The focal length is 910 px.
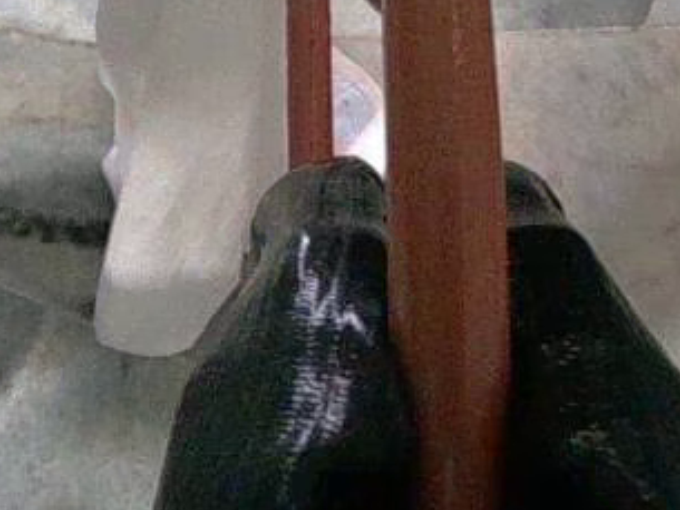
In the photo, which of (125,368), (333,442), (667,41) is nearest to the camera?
(333,442)

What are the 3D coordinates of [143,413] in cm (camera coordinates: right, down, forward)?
(-14.0, 11.2, 65.0)

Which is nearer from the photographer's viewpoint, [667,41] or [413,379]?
[413,379]

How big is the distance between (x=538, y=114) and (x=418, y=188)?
755 mm

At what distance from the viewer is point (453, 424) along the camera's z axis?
0.207 ft

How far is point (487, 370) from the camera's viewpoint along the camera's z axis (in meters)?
0.06

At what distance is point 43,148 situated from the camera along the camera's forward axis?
2.186 feet

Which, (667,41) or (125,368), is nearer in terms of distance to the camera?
(125,368)

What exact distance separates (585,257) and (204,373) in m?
0.03

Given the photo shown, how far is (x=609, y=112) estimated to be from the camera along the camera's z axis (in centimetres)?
81.0

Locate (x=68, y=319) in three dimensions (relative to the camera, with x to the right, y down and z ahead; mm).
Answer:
(-196, 46, 648)

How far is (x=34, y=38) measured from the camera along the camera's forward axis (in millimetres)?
680

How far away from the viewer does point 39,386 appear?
63.5 centimetres

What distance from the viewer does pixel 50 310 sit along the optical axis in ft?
2.12

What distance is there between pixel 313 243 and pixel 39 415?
61.2 centimetres

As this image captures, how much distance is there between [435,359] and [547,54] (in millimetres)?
784

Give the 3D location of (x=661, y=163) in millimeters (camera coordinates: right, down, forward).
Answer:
(290, -84, 817)

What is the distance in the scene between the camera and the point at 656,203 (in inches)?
31.86

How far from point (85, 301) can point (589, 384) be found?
625 millimetres

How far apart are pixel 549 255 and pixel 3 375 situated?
0.62 m

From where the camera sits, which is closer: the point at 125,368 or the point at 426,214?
the point at 426,214

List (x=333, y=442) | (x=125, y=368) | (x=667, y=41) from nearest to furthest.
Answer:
(x=333, y=442)
(x=125, y=368)
(x=667, y=41)

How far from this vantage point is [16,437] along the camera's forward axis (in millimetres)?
626
